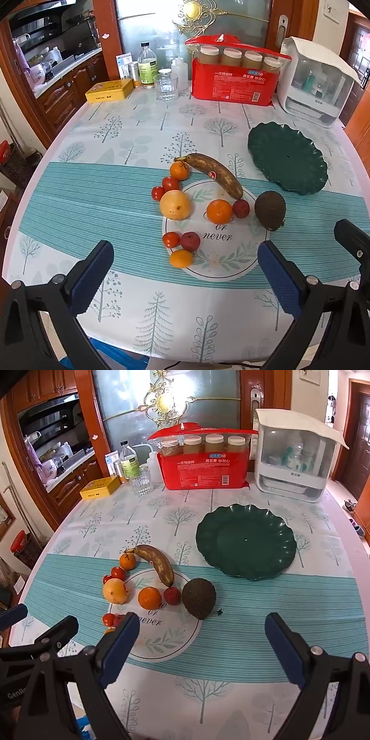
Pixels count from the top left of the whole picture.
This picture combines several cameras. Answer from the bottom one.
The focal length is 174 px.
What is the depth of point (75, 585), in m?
0.371
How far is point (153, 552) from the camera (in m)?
0.373
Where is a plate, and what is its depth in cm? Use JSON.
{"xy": [246, 540], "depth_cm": 40.8}
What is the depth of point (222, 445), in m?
0.433
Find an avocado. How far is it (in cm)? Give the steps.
Position in the image: (199, 598)
Edges: (189, 612), (209, 581)
Apparent size = √((209 − 189)² + (612 − 581)²) = 37 px
Actual size ≈ 6.5 cm
Distance from the camera = focal length × actual size ÷ apparent size = 174 × 6.5 ÷ 37 = 30.6 cm
